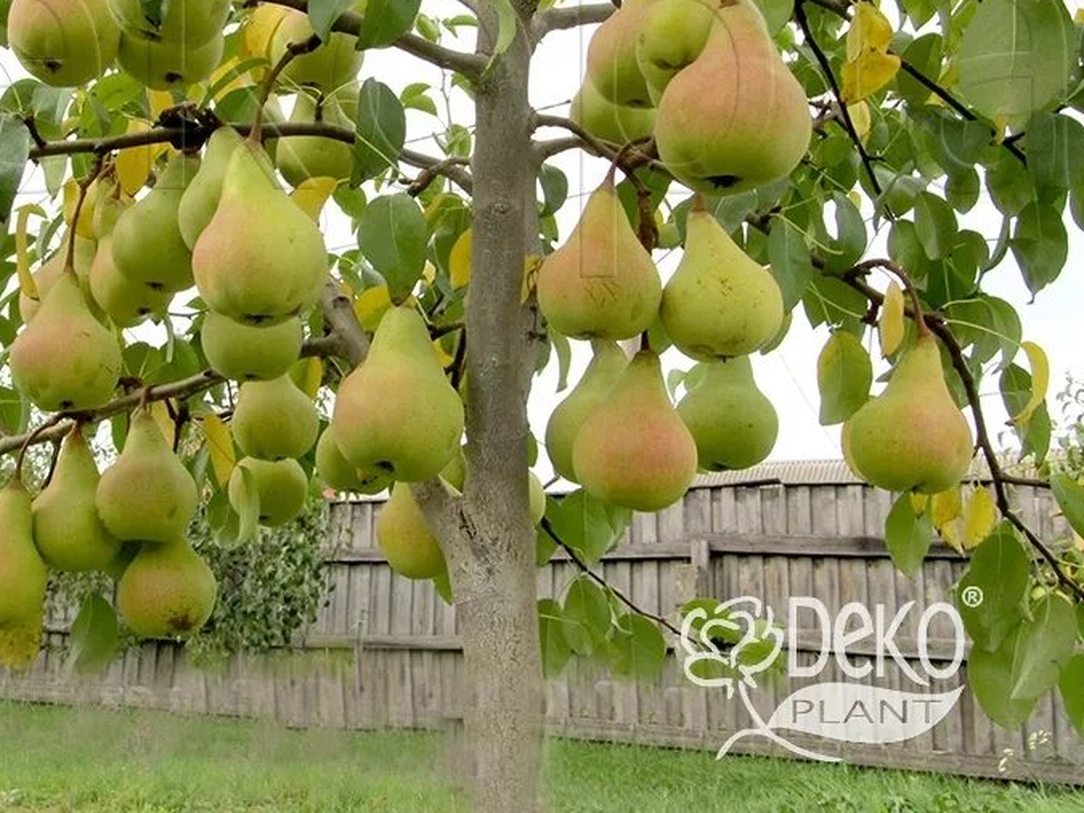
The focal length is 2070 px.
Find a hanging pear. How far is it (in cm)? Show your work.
Location: (733, 111)
Edge pixels: (718, 192), (752, 7)
Apparent size = √((752 − 718)² + (192 − 7)²) = 188 px
True size ≈ 11.4 cm
Depth = focal length × true size ÷ apparent size = 2070 × 11.4 ÷ 188 = 125.5 cm
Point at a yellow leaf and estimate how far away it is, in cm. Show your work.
Location: (868, 55)
Edge pixels: (863, 98), (872, 5)
Apparent size = √((872 − 863)² + (98 − 5)²) = 93 px
True size ≈ 6.8 cm
Depth = focal length × true size ÷ apparent size = 2070 × 6.8 ÷ 93 = 151.4 cm
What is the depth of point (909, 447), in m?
1.514
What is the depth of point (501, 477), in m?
1.452
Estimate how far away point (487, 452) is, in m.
1.464
